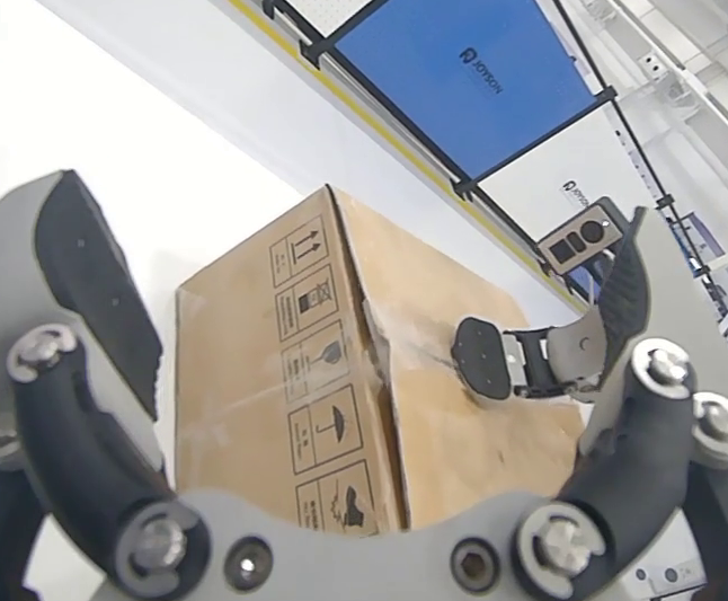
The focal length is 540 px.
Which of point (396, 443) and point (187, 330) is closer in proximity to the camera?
point (396, 443)

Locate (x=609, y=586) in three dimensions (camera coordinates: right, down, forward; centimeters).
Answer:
(2.6, 3.0, 6.4)

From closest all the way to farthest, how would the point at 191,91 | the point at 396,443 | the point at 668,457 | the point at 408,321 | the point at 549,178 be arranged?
the point at 668,457 < the point at 396,443 < the point at 408,321 < the point at 191,91 < the point at 549,178

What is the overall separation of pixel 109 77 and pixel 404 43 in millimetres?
2327

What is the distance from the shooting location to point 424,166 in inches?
122.12

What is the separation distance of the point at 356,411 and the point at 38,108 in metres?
0.333

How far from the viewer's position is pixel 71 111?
16.24 inches

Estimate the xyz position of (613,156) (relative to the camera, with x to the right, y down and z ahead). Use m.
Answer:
(1.604, -0.909, 3.332)

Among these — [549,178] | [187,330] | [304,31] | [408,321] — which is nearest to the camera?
[408,321]

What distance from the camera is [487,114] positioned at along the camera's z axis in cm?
293.3

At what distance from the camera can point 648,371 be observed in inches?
3.29

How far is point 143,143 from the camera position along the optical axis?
0.468m

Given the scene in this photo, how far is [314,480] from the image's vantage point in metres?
0.299

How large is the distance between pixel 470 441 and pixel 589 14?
6.888 metres

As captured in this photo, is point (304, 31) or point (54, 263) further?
point (304, 31)

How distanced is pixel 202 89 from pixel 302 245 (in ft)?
5.122

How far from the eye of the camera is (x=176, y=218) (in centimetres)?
46.6

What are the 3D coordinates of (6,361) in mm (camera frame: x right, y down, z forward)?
(-50, 9, 77)

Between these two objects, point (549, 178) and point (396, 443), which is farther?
point (549, 178)

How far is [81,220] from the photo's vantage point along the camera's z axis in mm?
92

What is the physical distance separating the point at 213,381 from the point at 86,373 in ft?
1.002

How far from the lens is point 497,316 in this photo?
1.647 ft

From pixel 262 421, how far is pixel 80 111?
0.977 feet
